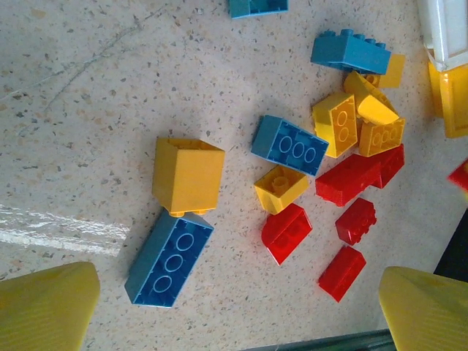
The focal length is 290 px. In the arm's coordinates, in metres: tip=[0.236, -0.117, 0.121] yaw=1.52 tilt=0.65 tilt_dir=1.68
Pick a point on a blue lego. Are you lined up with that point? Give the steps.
Blue lego: at (176, 241)
Spot straight below the gripper: (130, 177)
Gap right in the picture ≈ 0.017 m
Gap up in the picture ≈ -0.042 m
Picture right, in the arm's axes = (cos(yaw), sin(yaw)) = (cos(1.52), sin(1.52)) = (0.051, 0.999)
Picture up, in the arm's axes = (-sin(yaw), cos(yaw)) = (-0.999, 0.051)
Move = gap right · picture right + gap up · picture up = 0.017 · (0.051, 0.999) + (-0.042) · (-0.999, 0.051) = (0.043, 0.015) m
Target = tip + move = (0.236, -0.117) + (0.043, 0.015) = (0.279, -0.102) m
Distance to move = √(0.043² + 0.015²) = 0.046 m
Lined up (within 0.02 m)? 0.046 ≥ 0.02, so no
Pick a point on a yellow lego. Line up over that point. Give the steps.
Yellow lego: at (187, 164)
Spot straight below the gripper: (130, 177)
Gap right in the picture ≈ 0.024 m
Gap up in the picture ≈ 0.013 m
Picture right, in the arm's axes = (cos(yaw), sin(yaw)) = (cos(1.52), sin(1.52)) = (0.051, 0.999)
Picture up, in the arm's axes = (-sin(yaw), cos(yaw)) = (-0.999, 0.051)
Move = gap right · picture right + gap up · picture up = 0.024 · (0.051, 0.999) + 0.013 · (-0.999, 0.051) = (-0.012, 0.025) m
Target = tip + move = (0.236, -0.117) + (-0.012, 0.025) = (0.224, -0.092) m
Distance to move = √((-0.012)² + 0.025²) = 0.028 m
Lined up to begin with (within 0.02 m)? 0.028 ≥ 0.02, so no
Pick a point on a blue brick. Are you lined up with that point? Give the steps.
Blue brick: at (348, 53)
Spot straight below the gripper: (130, 177)
Gap right in the picture ≈ 0.159 m
Gap up in the picture ≈ 0.073 m
Picture right, in the arm's axes = (cos(yaw), sin(yaw)) = (cos(1.52), sin(1.52)) = (0.051, 0.999)
Picture up, in the arm's axes = (-sin(yaw), cos(yaw)) = (-0.999, 0.051)
Move = gap right · picture right + gap up · picture up = 0.159 · (0.051, 0.999) + 0.073 · (-0.999, 0.051) = (-0.065, 0.163) m
Target = tip + move = (0.236, -0.117) + (-0.065, 0.163) = (0.171, 0.046) m
Distance to move = √((-0.065)² + 0.163²) = 0.175 m
Lined up (within 0.02 m)? 0.175 ≥ 0.02, so no
